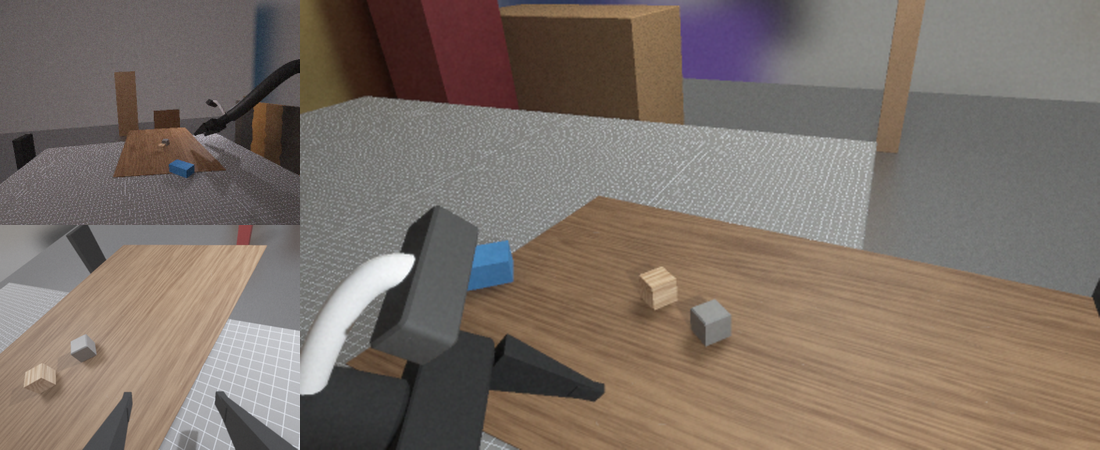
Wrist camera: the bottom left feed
* **the cube at pixel (x=83, y=348) z distance from camera:** 24 centimeters.
* **the cube at pixel (x=83, y=348) to the block at pixel (x=39, y=379) straight line:** 7 centimeters.
* **camera range to the block at pixel (x=39, y=379):** 23 centimeters.
* **the spot at (x=129, y=309) depth estimate:** 31 centimeters.
* **depth reading for the spot at (x=236, y=348):** 20 centimeters.
